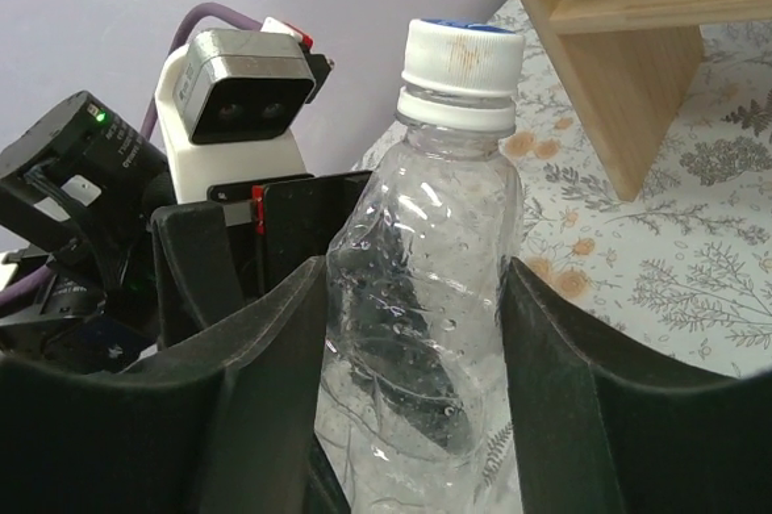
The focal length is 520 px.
Give the distance from the end effector fingertips to the bottle located at (413, 418). Tell me briefly. 4.2 cm from the fingertips.
Is the cap located at (454, 57) still farther away than 1 cm along the line the tool tip is pointing? Yes
how far is the cap located at (454, 57) off the gripper centerline, left or right? Tell me briefly. From here, 0.9 cm right.
